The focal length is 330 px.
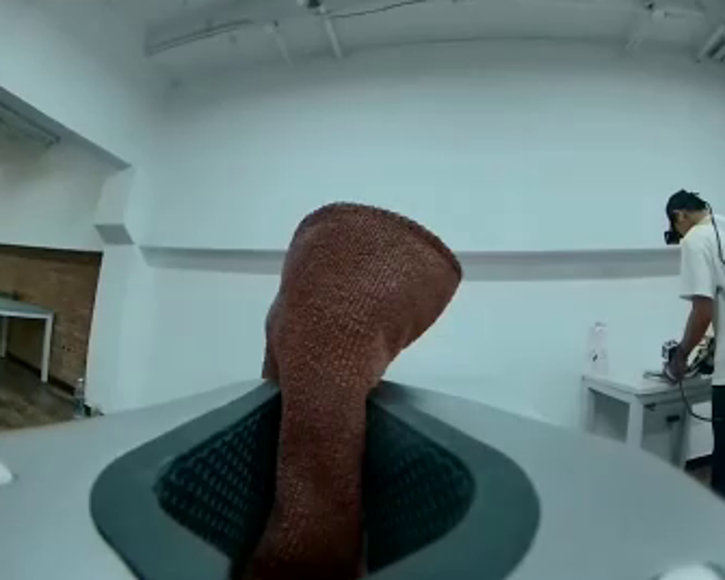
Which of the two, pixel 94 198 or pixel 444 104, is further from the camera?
pixel 94 198

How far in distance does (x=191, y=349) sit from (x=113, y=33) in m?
2.481

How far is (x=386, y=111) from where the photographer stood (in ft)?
6.366

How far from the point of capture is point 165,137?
7.303ft

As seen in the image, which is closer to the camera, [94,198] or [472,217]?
[472,217]

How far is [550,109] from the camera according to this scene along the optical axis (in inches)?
69.73

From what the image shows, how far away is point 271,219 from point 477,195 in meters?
1.275

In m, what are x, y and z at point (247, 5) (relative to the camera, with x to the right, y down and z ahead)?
(-0.804, -2.026, 1.700)

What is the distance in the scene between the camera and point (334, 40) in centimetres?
185.9

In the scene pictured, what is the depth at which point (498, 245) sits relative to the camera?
5.805 ft

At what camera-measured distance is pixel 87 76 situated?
148.2 centimetres

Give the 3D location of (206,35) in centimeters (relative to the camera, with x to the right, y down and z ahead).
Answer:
(-114.8, -185.8, 178.7)

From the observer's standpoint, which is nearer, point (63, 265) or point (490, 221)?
point (490, 221)

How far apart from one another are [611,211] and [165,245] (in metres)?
2.950

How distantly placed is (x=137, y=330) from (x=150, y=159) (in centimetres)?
138.7

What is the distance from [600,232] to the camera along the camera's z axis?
1680 mm

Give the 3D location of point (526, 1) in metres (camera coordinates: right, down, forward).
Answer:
(1.149, -1.808, 1.517)

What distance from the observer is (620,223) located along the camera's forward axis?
5.457ft

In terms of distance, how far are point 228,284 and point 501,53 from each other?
8.331 feet

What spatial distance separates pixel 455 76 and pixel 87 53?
2.626 meters

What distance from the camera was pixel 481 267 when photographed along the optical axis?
190.7cm
